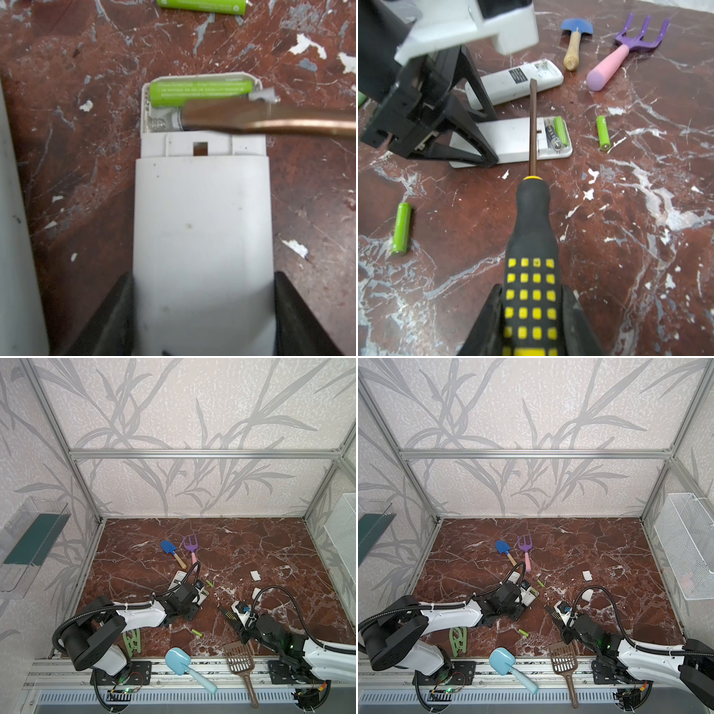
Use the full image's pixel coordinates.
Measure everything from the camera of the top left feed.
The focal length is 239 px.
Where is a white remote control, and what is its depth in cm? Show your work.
Location: (201, 227)
Edges: (134, 218), (271, 218)
Apparent size = 271 - 134 = 137 px
Actual size ≈ 5.2 cm
Depth = focal length * actual size / apparent size = 239 * 5.2 / 137 = 9.1 cm
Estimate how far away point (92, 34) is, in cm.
12.1
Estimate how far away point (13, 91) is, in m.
0.118
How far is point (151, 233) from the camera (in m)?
0.088
